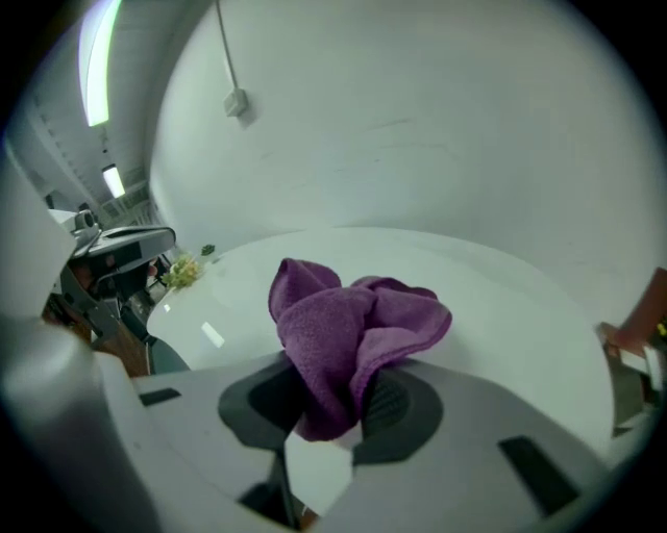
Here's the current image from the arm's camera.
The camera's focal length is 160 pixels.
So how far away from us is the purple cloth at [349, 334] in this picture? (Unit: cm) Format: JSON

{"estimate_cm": 8.2}

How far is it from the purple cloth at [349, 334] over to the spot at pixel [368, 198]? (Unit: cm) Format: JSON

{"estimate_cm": 42.6}

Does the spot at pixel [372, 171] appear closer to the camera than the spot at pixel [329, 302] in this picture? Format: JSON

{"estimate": false}

